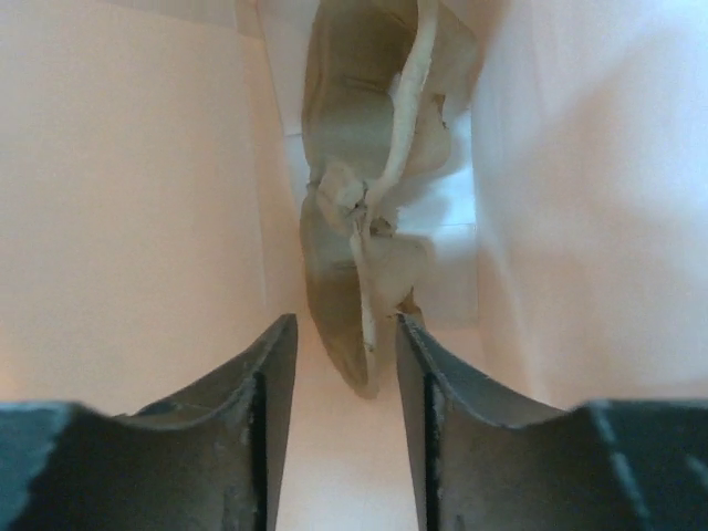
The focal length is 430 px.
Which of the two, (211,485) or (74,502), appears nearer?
(74,502)

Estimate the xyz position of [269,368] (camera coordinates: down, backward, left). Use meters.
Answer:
(0.024, -0.101, 0.019)

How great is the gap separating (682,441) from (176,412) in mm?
69

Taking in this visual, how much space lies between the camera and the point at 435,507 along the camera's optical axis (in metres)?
0.082

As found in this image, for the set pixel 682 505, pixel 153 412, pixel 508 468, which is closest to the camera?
pixel 682 505

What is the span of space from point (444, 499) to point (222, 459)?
39 mm

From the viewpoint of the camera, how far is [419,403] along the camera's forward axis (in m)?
0.100

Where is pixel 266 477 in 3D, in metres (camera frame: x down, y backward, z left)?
(0.044, -0.090, 0.018)

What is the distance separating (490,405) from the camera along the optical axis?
0.076m

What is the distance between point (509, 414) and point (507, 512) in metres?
0.019

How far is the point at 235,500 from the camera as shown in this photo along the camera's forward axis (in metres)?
0.070

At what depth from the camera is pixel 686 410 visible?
0.112 feet

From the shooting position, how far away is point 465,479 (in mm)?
64

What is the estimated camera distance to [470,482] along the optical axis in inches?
2.25

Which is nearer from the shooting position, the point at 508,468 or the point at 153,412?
the point at 508,468

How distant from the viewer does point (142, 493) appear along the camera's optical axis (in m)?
0.044

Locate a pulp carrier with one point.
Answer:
[365, 188]
